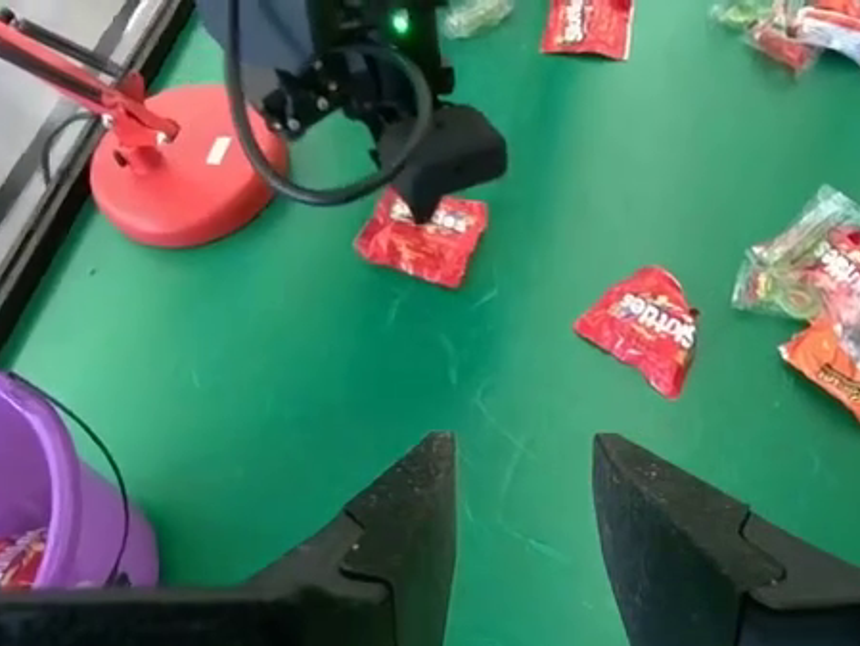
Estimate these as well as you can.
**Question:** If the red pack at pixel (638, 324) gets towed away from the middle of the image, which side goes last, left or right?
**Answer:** Left.

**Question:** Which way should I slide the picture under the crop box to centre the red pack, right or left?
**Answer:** Left.

